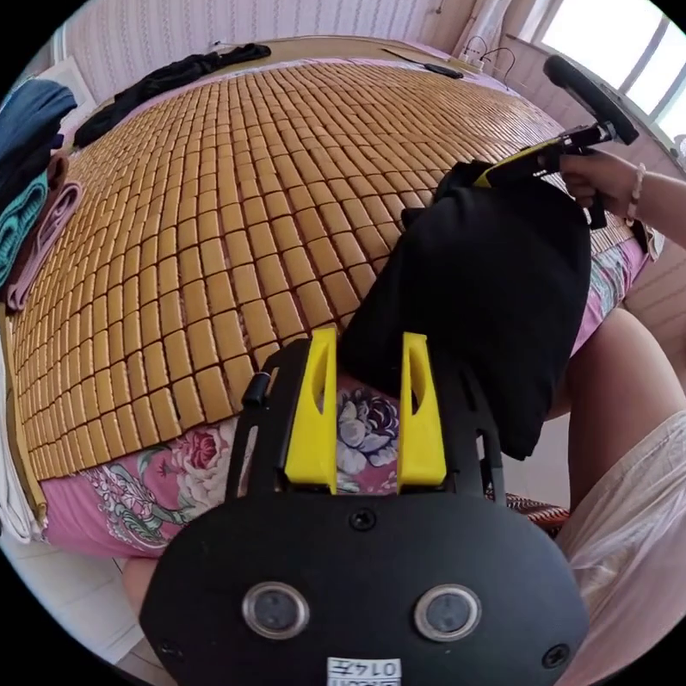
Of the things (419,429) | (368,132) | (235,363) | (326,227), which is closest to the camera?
(419,429)

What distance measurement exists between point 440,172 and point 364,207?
0.135 m

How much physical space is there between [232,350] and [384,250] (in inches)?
5.79

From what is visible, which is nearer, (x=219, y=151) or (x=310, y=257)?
(x=310, y=257)

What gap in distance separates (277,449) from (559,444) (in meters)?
1.024

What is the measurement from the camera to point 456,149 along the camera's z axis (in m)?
0.269

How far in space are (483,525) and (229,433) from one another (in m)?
0.155

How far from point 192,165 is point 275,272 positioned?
0.217 metres

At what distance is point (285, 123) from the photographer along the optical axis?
0.260m

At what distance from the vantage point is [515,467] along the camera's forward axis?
23.32 inches

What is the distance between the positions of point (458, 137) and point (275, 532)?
0.501 meters

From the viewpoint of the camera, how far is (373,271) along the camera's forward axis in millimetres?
193

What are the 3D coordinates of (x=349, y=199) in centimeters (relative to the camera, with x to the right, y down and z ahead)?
(0.3, -14.2, 21.4)

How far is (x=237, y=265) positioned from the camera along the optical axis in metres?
0.185

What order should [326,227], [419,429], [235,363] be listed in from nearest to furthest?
[419,429] → [235,363] → [326,227]

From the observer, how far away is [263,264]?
0.187 m

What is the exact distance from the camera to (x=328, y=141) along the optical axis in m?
0.249

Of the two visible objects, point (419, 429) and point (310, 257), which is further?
point (310, 257)

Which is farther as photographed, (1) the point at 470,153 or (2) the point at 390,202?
(1) the point at 470,153

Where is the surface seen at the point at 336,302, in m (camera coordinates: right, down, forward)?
(-0.005, -0.030, 0.182)

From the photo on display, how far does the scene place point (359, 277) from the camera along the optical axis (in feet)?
0.620

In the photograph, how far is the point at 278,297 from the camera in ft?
0.594

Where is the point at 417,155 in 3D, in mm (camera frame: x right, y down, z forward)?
(93, -250, 253)
